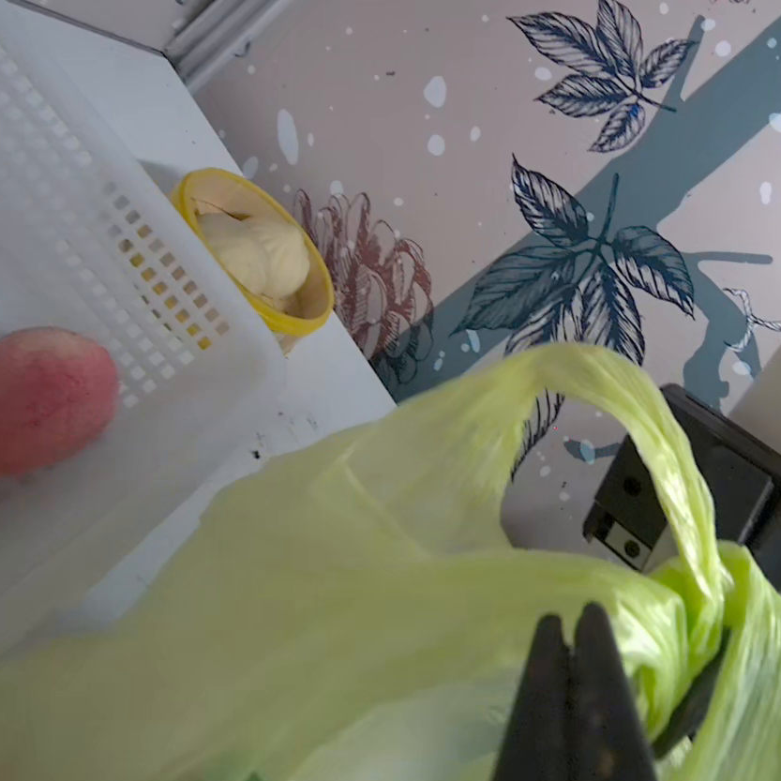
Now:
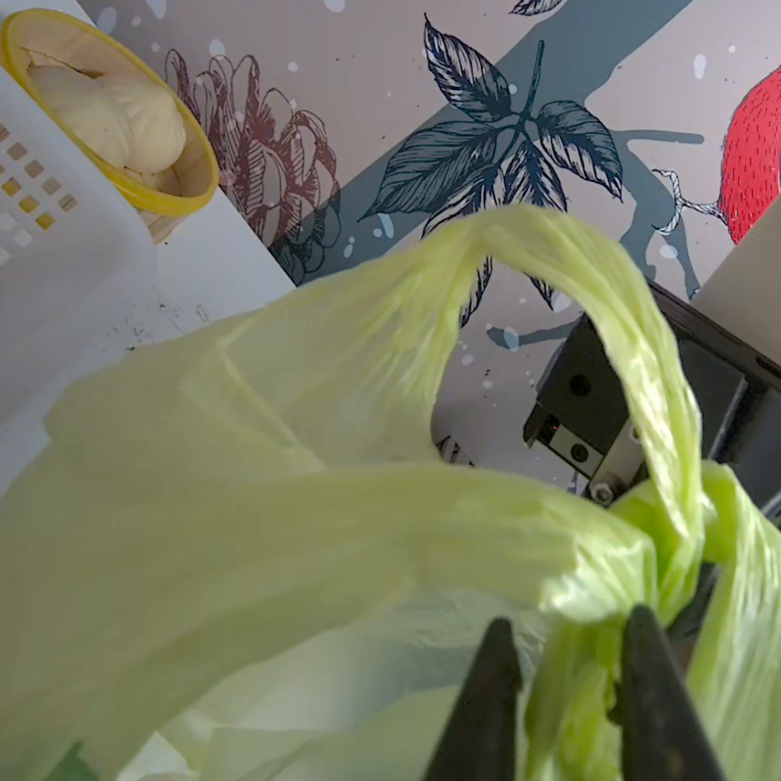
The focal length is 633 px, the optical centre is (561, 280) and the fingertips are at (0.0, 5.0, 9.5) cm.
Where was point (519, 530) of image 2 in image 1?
[572, 595]
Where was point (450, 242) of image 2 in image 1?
[514, 370]
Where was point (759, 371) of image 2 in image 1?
out of view
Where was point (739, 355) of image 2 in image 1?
[769, 462]
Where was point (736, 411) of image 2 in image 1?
[763, 508]
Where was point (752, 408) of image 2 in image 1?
[777, 506]
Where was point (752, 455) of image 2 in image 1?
[775, 544]
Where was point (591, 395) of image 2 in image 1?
[641, 494]
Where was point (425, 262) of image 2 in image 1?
[495, 384]
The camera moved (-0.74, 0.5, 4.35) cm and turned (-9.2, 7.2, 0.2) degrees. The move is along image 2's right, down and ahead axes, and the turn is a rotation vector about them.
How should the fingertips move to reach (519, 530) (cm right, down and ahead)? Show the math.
Match in image 1: (572, 595)
Lens distortion: small, but non-square pixels can throw off triangulation
Estimated depth ~ 9.1 cm
Right of the camera ~ -0.6 cm
Down from the camera ~ 3.4 cm
Offset = (right, down, depth) - fingertips = (-0.6, 3.4, 9.1) - (0.0, 5.0, 9.5) = (-0.6, -1.6, -0.4) cm
Between the fingers? maybe
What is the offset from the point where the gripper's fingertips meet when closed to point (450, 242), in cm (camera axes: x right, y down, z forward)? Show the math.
Match in image 1: (514, 370)
Lens distortion: small, but non-square pixels can throw off triangulation
Estimated depth ~ 11.7 cm
Right of the camera = (x - centre x) * depth / focal length = (450 - 561) * 11.7 / 633 = -2.1 cm
Down from the camera = (y - centre y) * depth / focal length = (242 - 280) * 11.7 / 633 = -0.7 cm
Offset = (right, down, depth) - fingertips = (-2.1, -0.7, 11.7) - (0.0, 5.0, 9.5) = (-2.1, -5.7, 2.2) cm
Between the fingers? no
